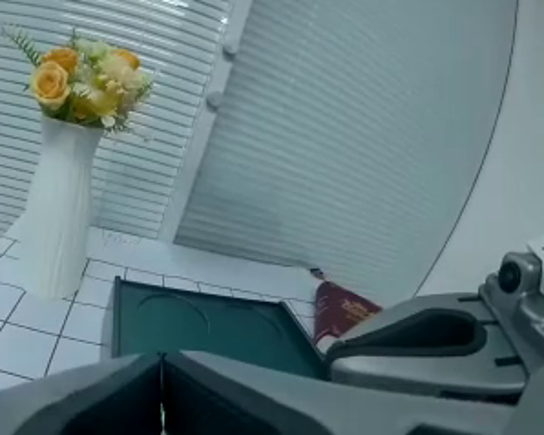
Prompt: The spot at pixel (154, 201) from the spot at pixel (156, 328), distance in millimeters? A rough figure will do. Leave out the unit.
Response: 374

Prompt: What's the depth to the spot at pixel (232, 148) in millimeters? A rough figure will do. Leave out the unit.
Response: 608

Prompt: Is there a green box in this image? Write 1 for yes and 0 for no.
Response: 1

